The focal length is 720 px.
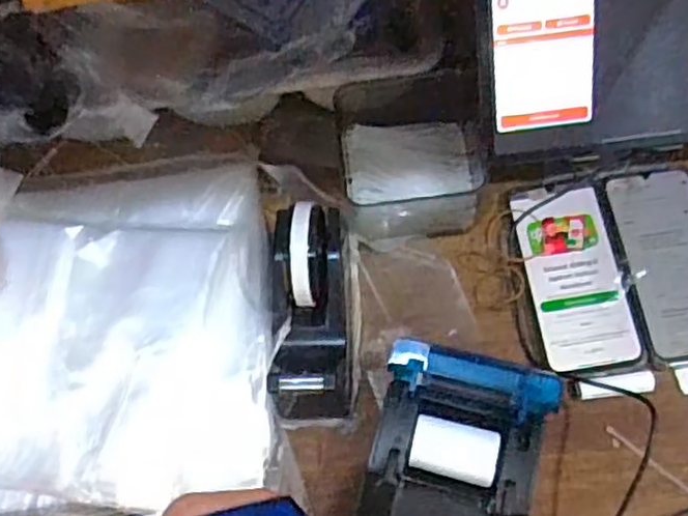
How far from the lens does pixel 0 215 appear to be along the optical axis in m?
0.636

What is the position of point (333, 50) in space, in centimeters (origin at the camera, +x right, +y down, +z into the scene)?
(-0.9, -17.8, 62.0)

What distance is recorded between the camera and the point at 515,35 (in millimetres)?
536

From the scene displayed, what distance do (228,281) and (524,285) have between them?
241 mm

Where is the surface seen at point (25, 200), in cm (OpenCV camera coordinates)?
(-28.2, -5.1, 65.1)

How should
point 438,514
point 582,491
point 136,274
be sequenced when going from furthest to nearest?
point 136,274
point 582,491
point 438,514

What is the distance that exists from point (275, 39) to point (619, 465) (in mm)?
435

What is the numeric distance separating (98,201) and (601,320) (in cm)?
44.2

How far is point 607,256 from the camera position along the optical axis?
0.586 metres

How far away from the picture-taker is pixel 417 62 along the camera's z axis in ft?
1.968

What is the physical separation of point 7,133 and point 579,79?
44.8 cm

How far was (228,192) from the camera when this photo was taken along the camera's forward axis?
63.5 cm

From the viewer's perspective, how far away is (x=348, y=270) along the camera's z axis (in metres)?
0.595

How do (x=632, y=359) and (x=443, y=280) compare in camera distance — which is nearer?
(x=632, y=359)

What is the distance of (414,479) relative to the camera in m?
0.482

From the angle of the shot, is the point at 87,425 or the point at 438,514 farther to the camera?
the point at 87,425

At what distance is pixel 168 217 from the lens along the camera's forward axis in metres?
0.636

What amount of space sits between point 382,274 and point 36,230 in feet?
0.961

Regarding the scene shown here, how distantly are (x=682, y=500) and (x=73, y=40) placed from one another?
0.562m

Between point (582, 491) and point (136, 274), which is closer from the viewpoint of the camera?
point (582, 491)

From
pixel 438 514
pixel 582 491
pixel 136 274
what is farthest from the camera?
pixel 136 274

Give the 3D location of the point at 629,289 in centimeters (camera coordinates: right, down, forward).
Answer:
(22.9, 2.5, 57.2)

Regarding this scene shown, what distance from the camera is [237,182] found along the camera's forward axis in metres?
0.640
